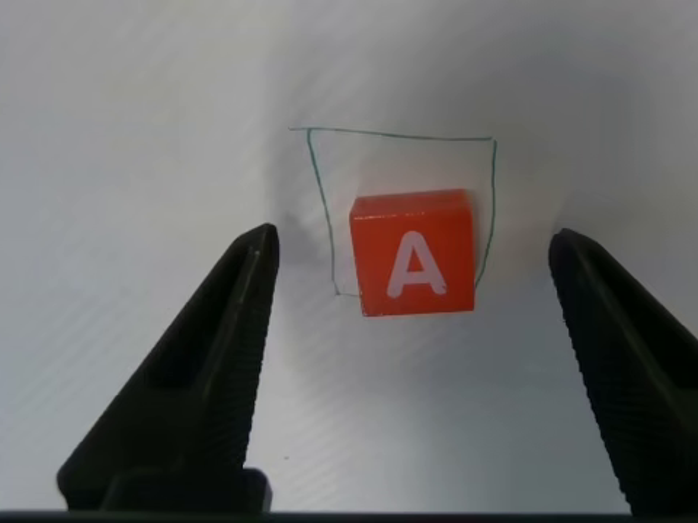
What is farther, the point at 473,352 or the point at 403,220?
the point at 473,352

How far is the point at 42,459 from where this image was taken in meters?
0.184

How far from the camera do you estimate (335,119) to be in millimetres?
121

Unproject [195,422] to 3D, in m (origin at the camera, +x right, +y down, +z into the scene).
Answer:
(-0.023, 0.024, 0.071)

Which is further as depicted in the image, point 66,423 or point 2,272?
point 66,423

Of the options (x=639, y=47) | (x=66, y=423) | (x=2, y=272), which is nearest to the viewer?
(x=639, y=47)

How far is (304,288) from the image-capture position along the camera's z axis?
0.464 ft

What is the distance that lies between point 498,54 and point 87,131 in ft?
0.359

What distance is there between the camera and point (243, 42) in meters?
0.117

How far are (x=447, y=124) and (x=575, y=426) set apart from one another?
0.107 m

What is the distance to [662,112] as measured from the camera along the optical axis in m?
0.110

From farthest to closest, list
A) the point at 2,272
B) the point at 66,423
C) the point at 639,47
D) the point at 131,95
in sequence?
the point at 66,423 > the point at 2,272 > the point at 131,95 > the point at 639,47

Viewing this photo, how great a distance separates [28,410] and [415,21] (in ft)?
0.604

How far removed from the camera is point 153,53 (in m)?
0.120

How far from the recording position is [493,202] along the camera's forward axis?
0.124 m

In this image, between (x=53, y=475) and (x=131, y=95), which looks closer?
(x=131, y=95)

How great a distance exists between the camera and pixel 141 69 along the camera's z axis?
0.401 feet

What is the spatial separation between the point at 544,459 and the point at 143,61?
0.564 feet

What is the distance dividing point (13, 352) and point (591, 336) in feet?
0.589

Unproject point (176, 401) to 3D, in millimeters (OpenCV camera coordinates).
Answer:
(-27, 22, 74)

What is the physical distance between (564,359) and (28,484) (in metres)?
0.207

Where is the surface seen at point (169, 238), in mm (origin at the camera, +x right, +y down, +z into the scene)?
(-52, -7, 141)

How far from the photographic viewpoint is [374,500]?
0.173 metres
